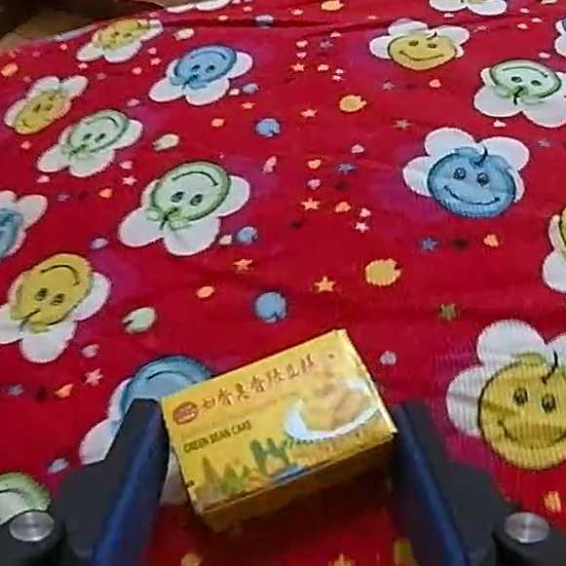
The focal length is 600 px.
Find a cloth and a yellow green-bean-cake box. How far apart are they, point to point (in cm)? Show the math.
Cloth: pixel (371, 172), depth ~ 18.0 cm
Yellow green-bean-cake box: pixel (287, 424), depth ~ 11.2 cm
Gap across the image ~ 6.4 cm
Depth gap = 18.0 - 11.2 = 6.8 cm
Distance = sqrt(gap across the image**2 + depth gap**2) = sqrt(6.4**2 + 6.8**2) = 9.3 cm
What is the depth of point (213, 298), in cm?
16.2
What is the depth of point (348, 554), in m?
0.113
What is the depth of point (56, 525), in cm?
7.4
